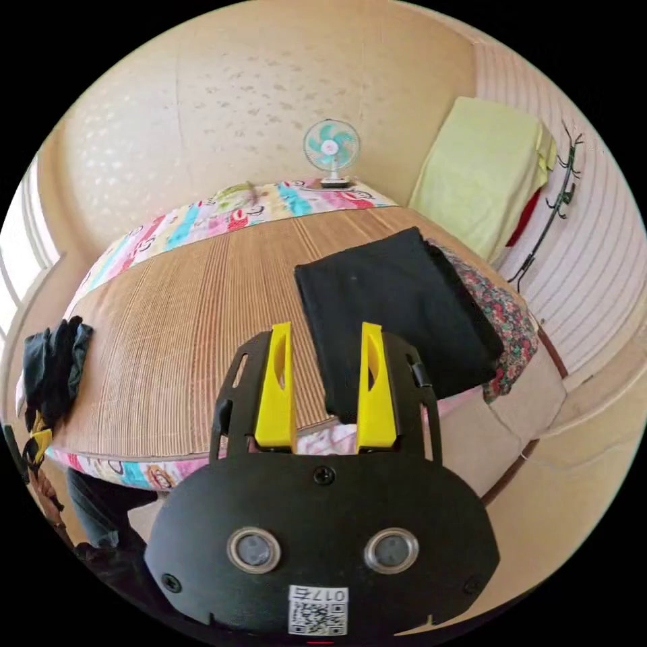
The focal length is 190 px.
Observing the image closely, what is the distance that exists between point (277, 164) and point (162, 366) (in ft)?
4.53

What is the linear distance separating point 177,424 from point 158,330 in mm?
270

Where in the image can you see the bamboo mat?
(202,323)

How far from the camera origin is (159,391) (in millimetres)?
293

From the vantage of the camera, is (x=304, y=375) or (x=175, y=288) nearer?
(x=304, y=375)

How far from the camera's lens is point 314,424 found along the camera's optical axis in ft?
0.93

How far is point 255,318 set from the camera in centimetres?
40.9

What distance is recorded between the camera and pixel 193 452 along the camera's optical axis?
23.5 cm

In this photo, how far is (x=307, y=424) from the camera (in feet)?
0.93

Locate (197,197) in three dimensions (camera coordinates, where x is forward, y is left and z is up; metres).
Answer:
(0.988, 0.924, 0.963)

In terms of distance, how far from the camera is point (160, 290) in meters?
0.48

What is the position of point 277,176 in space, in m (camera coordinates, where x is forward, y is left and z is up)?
(1.059, 0.332, 1.086)

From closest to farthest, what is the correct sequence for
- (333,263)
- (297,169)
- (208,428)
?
(208,428) → (333,263) → (297,169)

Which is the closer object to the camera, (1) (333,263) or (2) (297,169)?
(1) (333,263)

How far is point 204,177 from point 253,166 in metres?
0.36

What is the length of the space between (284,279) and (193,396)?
35.0 cm

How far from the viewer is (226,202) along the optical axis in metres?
0.86

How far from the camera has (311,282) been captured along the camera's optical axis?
38.1 cm
